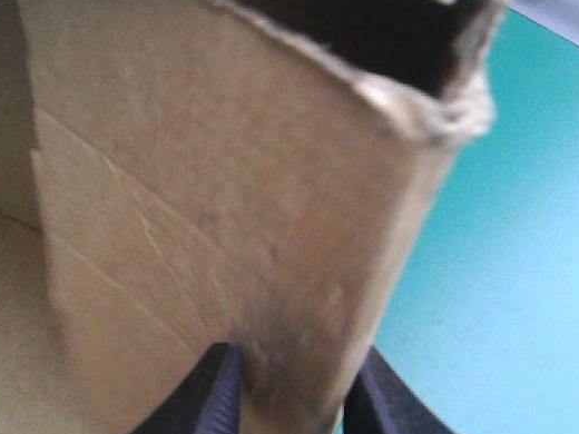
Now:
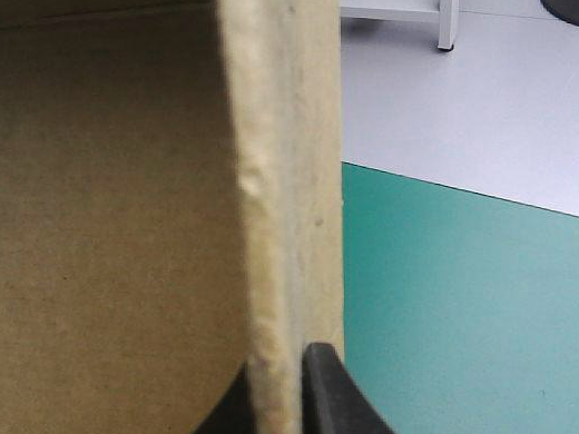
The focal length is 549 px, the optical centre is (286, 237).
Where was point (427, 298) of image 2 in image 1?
[569, 260]
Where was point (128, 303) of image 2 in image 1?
out of view
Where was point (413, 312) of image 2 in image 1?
[536, 273]
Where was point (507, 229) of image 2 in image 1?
out of view
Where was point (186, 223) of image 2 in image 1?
out of view
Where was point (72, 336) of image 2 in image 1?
out of view
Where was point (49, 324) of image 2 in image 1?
out of view
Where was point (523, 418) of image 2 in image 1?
out of view
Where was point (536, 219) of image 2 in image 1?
out of view
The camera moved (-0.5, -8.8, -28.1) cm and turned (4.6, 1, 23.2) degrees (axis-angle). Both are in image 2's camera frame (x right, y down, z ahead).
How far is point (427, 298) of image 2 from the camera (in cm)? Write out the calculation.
In image 1: (569, 260)
Lens distortion: small
With the camera's turn undone = (569, 260) rotated by (-4.6, -1, -23.2) degrees = (552, 192)
Disparity in x = 552 − 427 = 125 px
Pixels from centre = 552 − 286 = 266 px
Depth = (focal length × move right − pixels from centre × move ahead) ÷ disparity = (549 × (-0.5) − 266 × (-28.1)) ÷ 125 = (-274.5 − (-7474.6)) ÷ 125 = 7200.1 ÷ 125 = 57.6 cm
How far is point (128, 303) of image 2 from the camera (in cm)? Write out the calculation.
In image 1: out of view, so can't triangulate
Depth ≈ 20.0 cm
